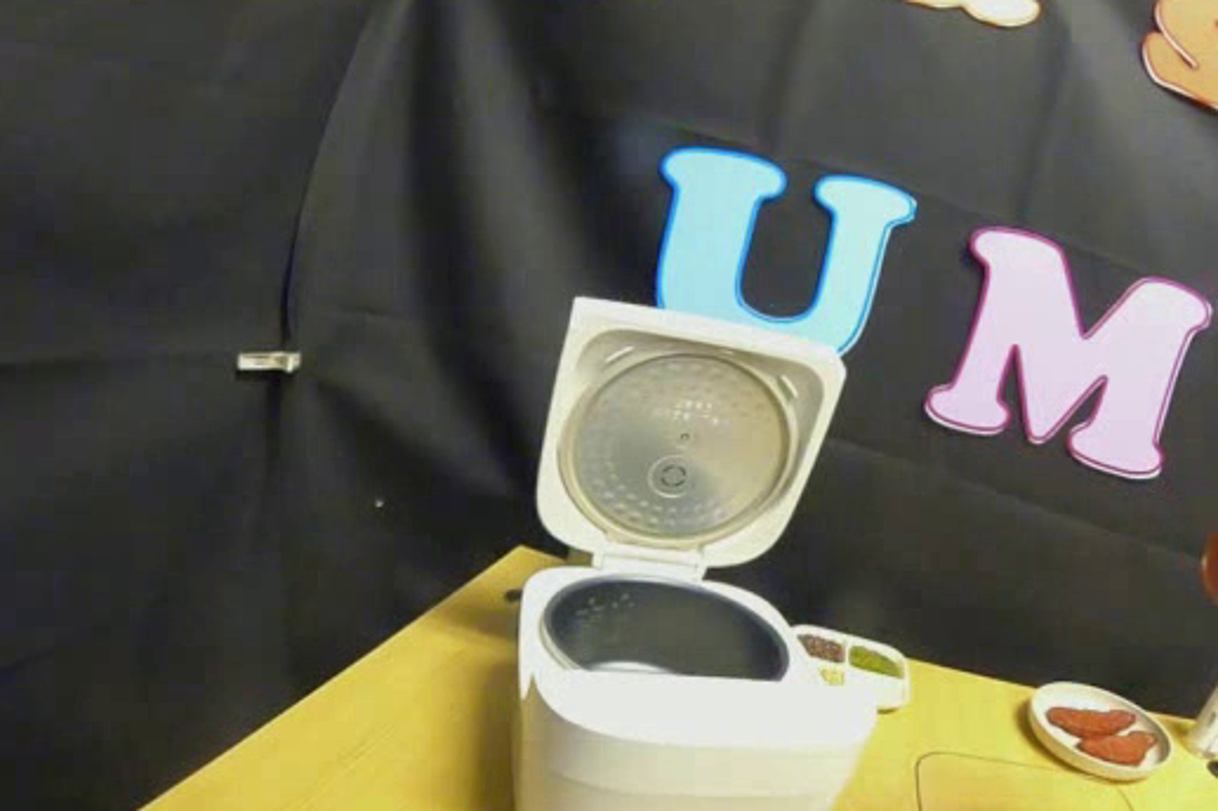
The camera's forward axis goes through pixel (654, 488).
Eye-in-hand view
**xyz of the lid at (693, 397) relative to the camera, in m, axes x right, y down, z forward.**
(0.029, -0.090, 0.626)

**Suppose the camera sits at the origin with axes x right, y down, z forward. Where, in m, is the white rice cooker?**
(0.020, 0.156, 0.421)

